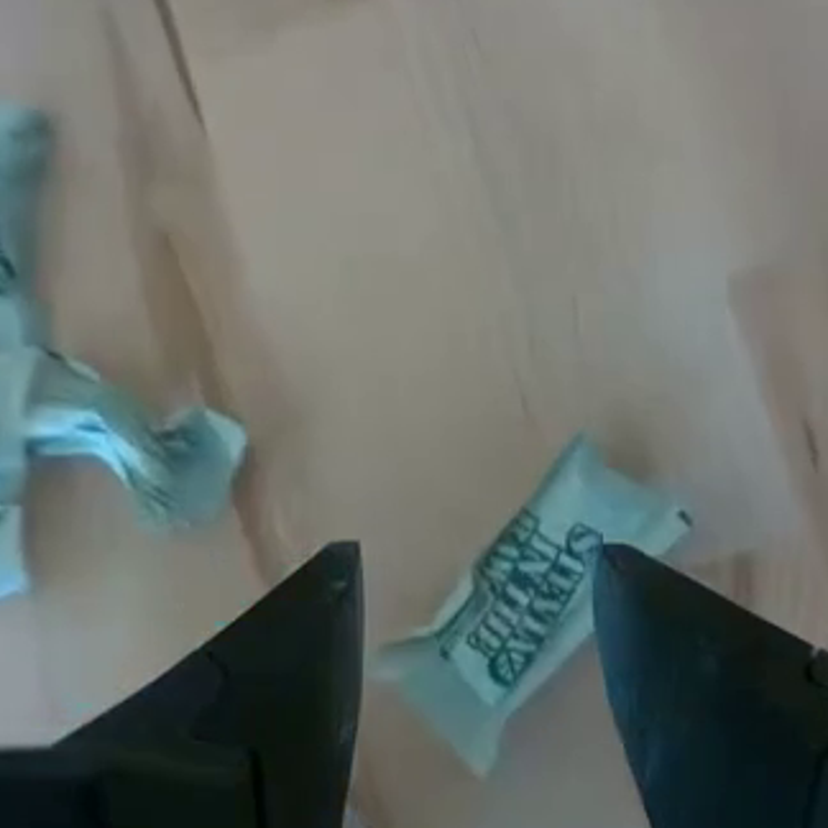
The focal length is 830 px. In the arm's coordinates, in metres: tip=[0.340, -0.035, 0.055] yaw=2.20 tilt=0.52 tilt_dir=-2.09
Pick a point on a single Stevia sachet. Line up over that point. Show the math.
Single Stevia sachet: pixel (527, 604)
Going straight down, the gripper lands at: (516, 565)
Offset right in the image: about 0.002 m
Offset up in the image: about -0.006 m
Image right, in the arm's axes = (cos(yaw), sin(yaw)) = (cos(2.20), sin(2.20)) = (-0.589, 0.808)
Image up, in the arm's axes = (-sin(yaw), cos(yaw)) = (-0.808, -0.589)
Move = offset right * image right + offset up * image up = 0.002 * (-0.589, 0.808) + (-0.006) * (-0.808, -0.589) = (0.004, 0.005) m
Goal = tip + move = (0.340, -0.035) + (0.004, 0.005) = (0.344, -0.030) m
Length of the move = sqrt(0.004^2 + 0.005^2) = 0.006 m
Lined up to begin with (within 0.02 m)? 0.006 < 0.02, so yes
